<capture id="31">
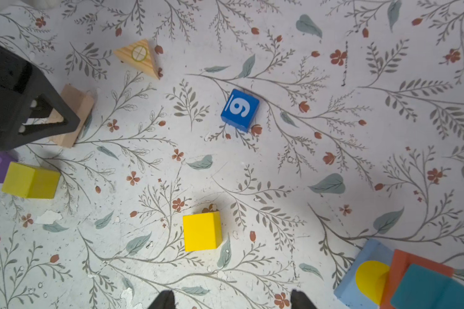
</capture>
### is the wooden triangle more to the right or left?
left

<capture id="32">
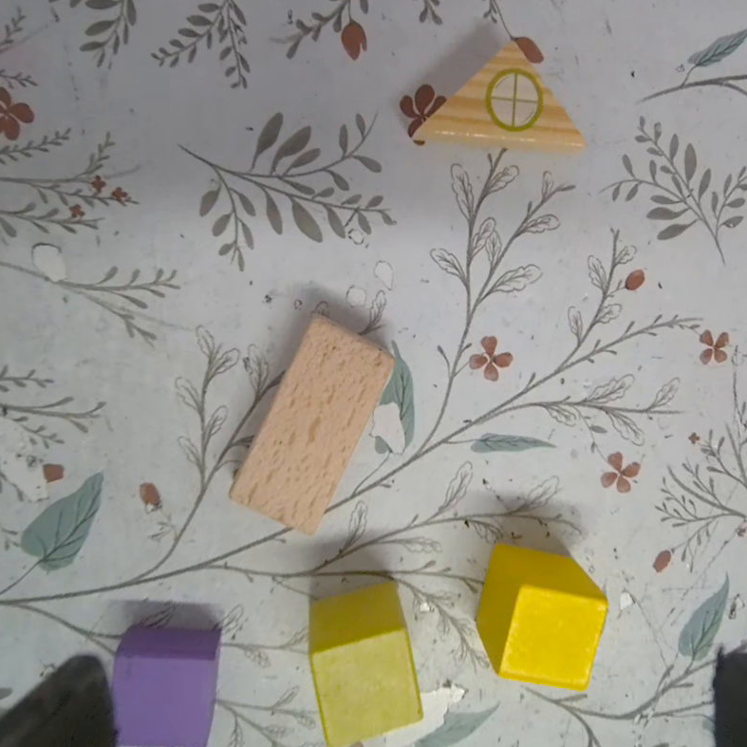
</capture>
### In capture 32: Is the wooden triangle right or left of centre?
right

